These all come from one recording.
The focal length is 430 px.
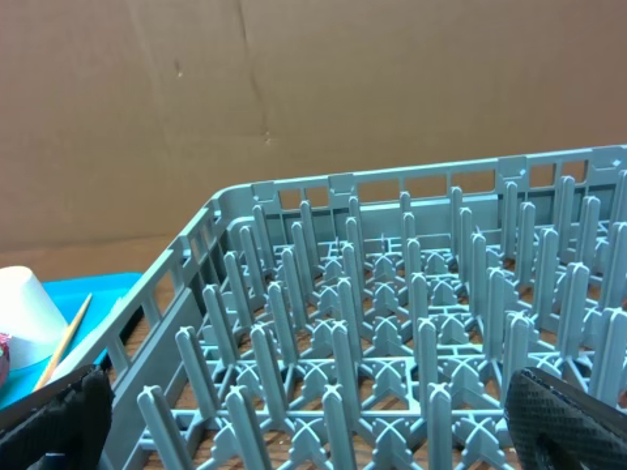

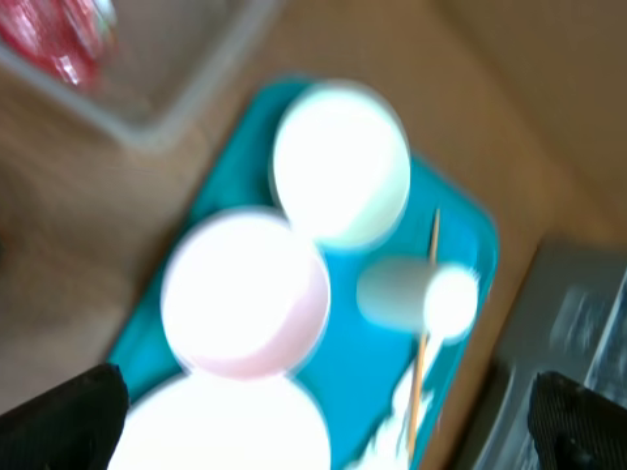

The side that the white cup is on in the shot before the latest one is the left.
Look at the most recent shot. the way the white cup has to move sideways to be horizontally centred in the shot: left.
